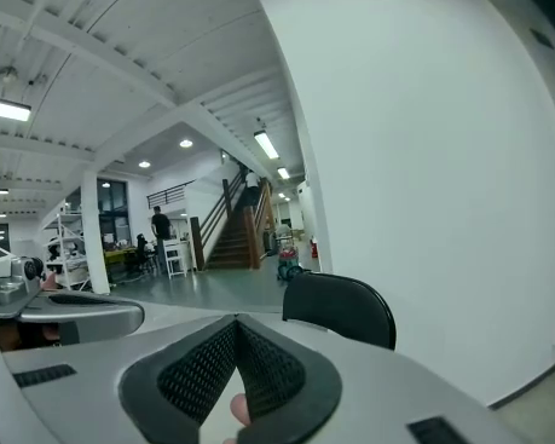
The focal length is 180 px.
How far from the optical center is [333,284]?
1.796ft

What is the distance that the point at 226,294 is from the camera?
2392 mm

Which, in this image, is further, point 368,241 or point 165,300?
point 165,300

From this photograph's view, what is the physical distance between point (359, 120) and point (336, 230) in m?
0.373

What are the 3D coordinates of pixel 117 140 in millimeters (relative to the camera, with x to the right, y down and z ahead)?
(-2388, -1310, 2044)

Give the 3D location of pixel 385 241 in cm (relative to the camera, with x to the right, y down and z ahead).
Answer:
(34.4, 5.8, 56.3)

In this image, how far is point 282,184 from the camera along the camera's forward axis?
16.420ft

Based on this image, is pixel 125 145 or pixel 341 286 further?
pixel 125 145

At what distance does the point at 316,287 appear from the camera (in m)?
0.603

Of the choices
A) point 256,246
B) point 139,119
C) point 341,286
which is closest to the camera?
point 341,286

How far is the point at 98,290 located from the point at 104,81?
330.4cm

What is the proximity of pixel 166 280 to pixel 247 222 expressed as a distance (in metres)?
2.195

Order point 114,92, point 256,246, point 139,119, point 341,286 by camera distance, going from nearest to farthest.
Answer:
1. point 341,286
2. point 114,92
3. point 139,119
4. point 256,246

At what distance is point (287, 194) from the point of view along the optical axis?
5067mm

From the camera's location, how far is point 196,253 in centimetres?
409.4

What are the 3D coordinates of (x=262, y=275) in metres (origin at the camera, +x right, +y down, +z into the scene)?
(-0.247, 0.971, 3.273)

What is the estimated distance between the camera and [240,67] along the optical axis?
1.684 metres

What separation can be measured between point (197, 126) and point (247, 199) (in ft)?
8.163

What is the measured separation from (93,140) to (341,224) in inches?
139.50

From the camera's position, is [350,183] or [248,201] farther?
[248,201]

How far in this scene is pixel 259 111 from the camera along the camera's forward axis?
2.640m

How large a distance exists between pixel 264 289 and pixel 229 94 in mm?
2697

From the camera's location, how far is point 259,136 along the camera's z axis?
2822 mm
